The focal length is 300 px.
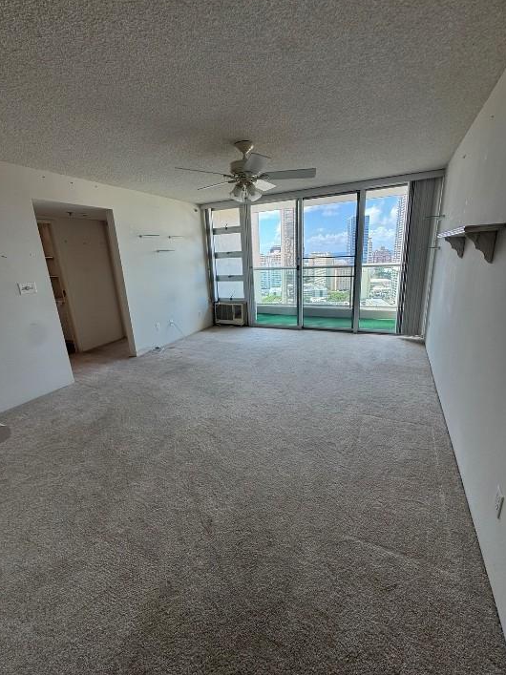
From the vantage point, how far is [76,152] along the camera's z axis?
9.85 ft

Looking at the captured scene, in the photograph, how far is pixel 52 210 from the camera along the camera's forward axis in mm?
4259

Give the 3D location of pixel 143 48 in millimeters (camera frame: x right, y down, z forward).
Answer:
(-577, -1525, 1589)

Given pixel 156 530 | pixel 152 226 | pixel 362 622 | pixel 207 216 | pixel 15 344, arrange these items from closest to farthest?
1. pixel 362 622
2. pixel 156 530
3. pixel 15 344
4. pixel 152 226
5. pixel 207 216

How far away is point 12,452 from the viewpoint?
8.39 ft

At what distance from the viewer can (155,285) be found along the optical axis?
205 inches

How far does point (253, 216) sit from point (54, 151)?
375 cm

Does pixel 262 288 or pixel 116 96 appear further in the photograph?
pixel 262 288

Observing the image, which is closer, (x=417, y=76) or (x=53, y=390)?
(x=417, y=76)

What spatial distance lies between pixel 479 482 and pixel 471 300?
4.26ft

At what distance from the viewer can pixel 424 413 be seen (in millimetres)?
2788

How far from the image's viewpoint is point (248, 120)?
8.14 ft

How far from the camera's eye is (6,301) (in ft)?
10.7

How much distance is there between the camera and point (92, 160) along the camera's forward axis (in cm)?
328

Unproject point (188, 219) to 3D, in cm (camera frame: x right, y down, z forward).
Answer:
(-127, -233, 589)

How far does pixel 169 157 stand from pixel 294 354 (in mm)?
3015

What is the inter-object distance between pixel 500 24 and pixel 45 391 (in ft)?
16.2

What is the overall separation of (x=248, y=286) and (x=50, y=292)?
3.64 meters

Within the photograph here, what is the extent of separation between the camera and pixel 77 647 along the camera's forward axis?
1.22 metres

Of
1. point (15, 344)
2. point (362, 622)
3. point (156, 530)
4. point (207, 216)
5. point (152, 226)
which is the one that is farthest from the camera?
point (207, 216)

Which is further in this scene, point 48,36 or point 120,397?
point 120,397

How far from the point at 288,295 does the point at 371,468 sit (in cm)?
477

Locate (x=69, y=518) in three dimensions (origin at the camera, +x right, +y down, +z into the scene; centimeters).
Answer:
(-117, 115, 185)
